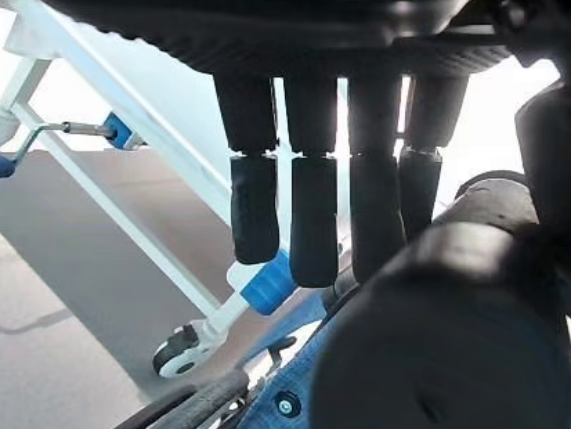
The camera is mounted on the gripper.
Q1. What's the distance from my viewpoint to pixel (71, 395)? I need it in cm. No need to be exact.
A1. 77 cm

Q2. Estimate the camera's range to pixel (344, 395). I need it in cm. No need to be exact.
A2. 7 cm

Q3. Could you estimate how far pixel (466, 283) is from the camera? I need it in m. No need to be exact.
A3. 0.06 m

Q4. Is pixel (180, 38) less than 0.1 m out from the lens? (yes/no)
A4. yes

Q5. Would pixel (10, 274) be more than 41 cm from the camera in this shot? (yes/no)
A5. yes

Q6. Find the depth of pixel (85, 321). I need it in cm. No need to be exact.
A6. 89 cm

